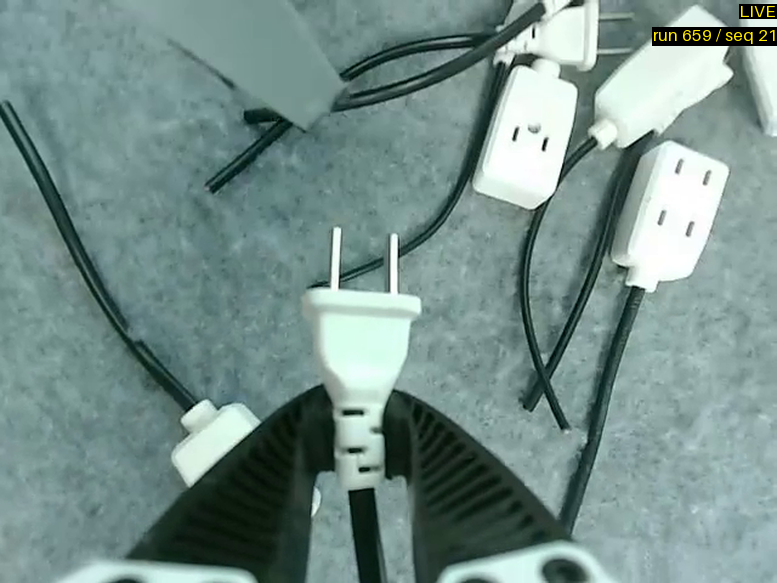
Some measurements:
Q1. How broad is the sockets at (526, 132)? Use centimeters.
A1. I'd say 3.1 centimeters.

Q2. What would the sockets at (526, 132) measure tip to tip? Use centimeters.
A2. I'd say 5.0 centimeters.

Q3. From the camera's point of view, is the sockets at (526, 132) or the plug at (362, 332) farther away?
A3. I'd go with the sockets.

